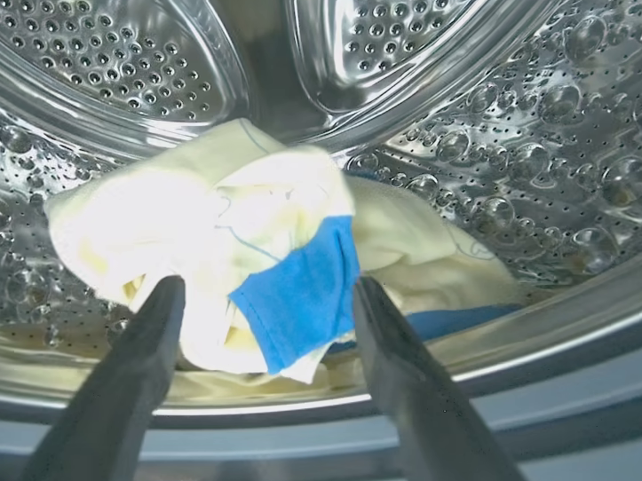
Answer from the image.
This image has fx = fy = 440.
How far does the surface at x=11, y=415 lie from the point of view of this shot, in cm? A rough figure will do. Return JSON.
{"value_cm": 17}
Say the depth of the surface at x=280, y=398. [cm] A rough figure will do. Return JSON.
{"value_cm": 20}
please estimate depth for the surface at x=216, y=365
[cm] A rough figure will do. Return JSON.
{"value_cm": 20}
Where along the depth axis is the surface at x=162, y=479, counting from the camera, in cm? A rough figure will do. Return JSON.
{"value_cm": 19}
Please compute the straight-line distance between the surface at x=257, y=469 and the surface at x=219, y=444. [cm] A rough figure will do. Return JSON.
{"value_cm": 2}
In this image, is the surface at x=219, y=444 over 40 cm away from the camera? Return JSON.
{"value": false}
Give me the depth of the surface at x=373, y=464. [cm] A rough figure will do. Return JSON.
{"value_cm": 19}
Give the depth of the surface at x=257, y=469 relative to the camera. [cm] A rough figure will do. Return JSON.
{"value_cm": 19}
